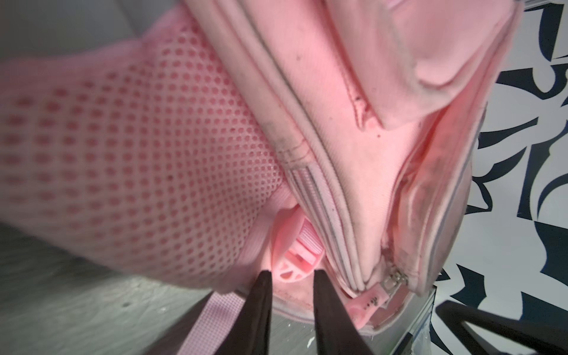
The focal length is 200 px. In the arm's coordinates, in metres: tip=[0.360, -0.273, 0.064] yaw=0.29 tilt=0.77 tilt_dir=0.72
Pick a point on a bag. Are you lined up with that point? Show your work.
Bag: pixel (296, 102)
Where the gripper would land, going straight down: (278, 277)
Offset right in the image ≈ -0.009 m, ignoring height (the point only appears right of the landing spot because of the viewpoint)
Offset up in the image ≈ 0.076 m
Image right, in the arm's axes = (cos(yaw), sin(yaw)) = (cos(0.29), sin(0.29)) = (0.958, 0.286)
Image up, in the arm's axes = (-sin(yaw), cos(yaw)) = (-0.286, 0.958)
Move = offset right × image right + offset up × image up = -0.009 × (0.958, 0.286) + 0.076 × (-0.286, 0.958) = (-0.030, 0.070) m
Goal = tip + move = (0.360, -0.273) + (-0.030, 0.070) = (0.330, -0.203) m
Length of the move = √((-0.030)² + 0.070²) = 0.076 m
Lined up (within 0.02 m)? 0.076 ≥ 0.02, so no
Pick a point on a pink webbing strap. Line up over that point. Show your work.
Pink webbing strap: pixel (217, 317)
Where the gripper would land, going straight down: (278, 277)
Offset right in the image ≈ -0.017 m
Offset up in the image ≈ -0.040 m
Image right, in the arm's axes = (cos(yaw), sin(yaw)) = (cos(0.29), sin(0.29)) = (0.958, 0.286)
Image up, in the arm's axes = (-sin(yaw), cos(yaw)) = (-0.286, 0.958)
Move = offset right × image right + offset up × image up = -0.017 × (0.958, 0.286) + (-0.040) × (-0.286, 0.958) = (-0.005, -0.043) m
Goal = tip + move = (0.360, -0.273) + (-0.005, -0.043) = (0.355, -0.316) m
Length of the move = √((-0.005)² + (-0.043)²) = 0.043 m
Lined up before the move (within 0.02 m)? 0.043 ≥ 0.02, so no
